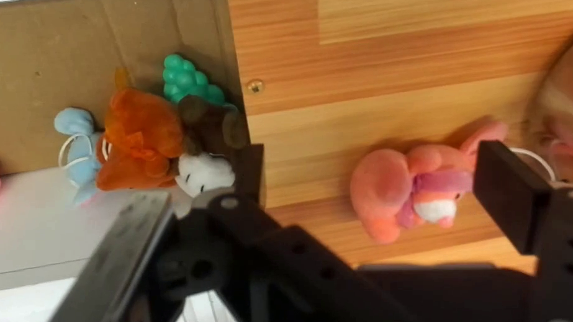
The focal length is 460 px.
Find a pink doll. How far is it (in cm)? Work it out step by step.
Position in the image: (410, 186)
Edge pixels: (424, 144), (445, 227)
Size in pixels = √((445 - 424)² + (227 - 144)²) = 86 px
True size ≈ 4.6 cm
Depth = focal length · true size / size in pixels = 460 · 4.6 / 86 = 24.6 cm
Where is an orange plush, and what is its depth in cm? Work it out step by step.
Position in the image: (142, 135)
Edge pixels: (138, 188), (142, 92)
Size in pixels = √((142 - 138)² + (188 - 92)²) = 96 px
True size ≈ 5.7 cm
Depth = focal length · true size / size in pixels = 460 · 5.7 / 96 = 27.3 cm
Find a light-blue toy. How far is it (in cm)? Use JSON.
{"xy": [81, 164], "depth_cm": 28.7}
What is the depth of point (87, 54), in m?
0.276
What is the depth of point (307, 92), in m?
0.205
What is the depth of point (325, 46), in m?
0.194
